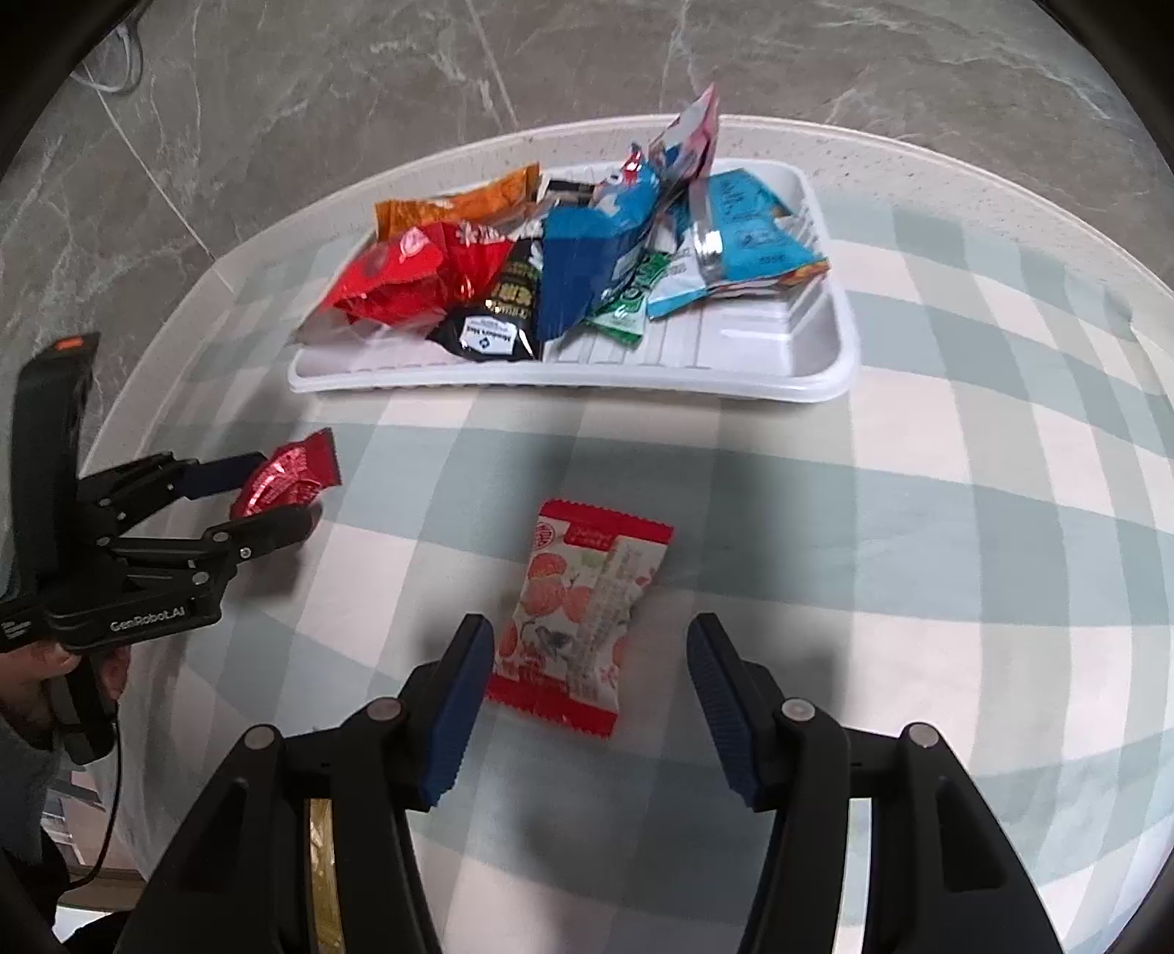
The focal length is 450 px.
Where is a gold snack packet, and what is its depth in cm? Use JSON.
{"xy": [486, 203], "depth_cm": 22.5}
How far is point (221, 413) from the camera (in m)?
0.27
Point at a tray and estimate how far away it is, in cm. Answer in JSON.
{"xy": [792, 346], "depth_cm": 17.0}
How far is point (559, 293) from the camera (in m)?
0.15
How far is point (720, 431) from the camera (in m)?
0.16
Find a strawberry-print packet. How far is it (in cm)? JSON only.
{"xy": [593, 558], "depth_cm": 13.8}
